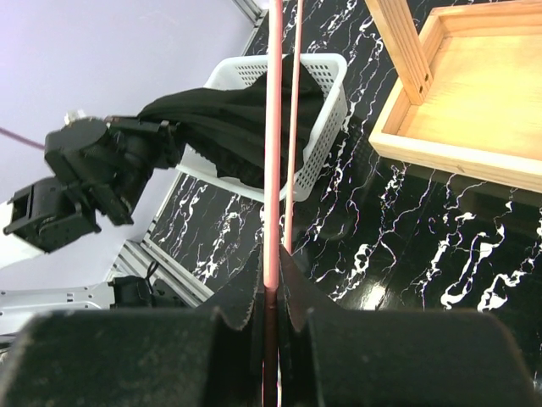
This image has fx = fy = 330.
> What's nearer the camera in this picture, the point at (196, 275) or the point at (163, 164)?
point at (163, 164)
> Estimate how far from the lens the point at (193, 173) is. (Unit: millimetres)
644
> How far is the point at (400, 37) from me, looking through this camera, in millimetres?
421
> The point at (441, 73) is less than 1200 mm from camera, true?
yes
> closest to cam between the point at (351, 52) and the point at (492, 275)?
point at (492, 275)
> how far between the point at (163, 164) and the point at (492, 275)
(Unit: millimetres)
453
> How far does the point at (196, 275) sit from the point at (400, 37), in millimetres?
555
